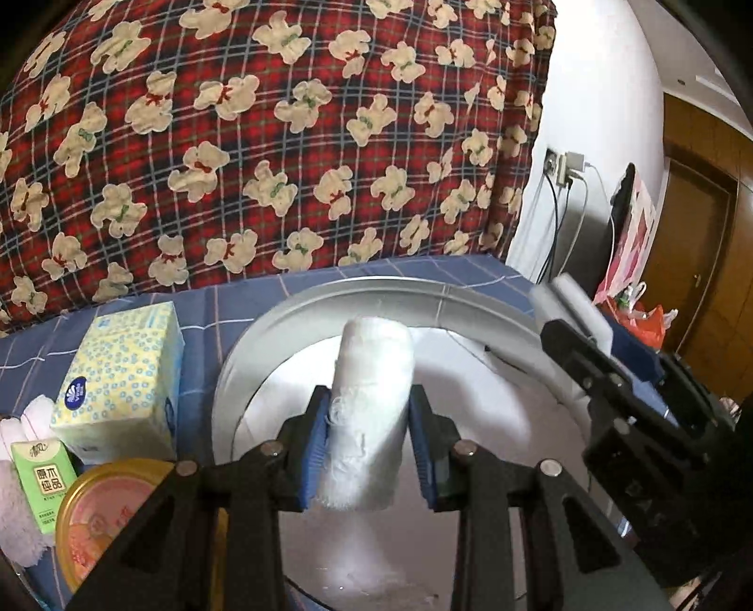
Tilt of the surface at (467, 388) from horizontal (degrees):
0 deg
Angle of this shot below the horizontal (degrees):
30 deg
